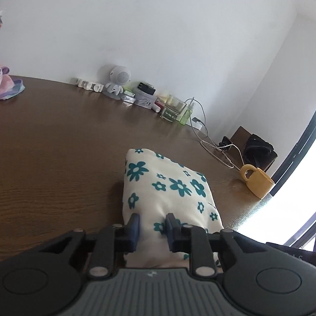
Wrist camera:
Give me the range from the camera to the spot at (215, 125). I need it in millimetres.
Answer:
~1405 millimetres.
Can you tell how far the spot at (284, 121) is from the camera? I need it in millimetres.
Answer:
~1304 millimetres.
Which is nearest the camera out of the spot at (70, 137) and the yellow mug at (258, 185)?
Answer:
The spot at (70, 137).
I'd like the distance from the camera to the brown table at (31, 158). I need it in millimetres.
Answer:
~194 millimetres.
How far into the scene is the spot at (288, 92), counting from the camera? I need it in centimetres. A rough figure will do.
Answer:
~125 centimetres.
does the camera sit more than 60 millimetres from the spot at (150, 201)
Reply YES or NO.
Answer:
YES.
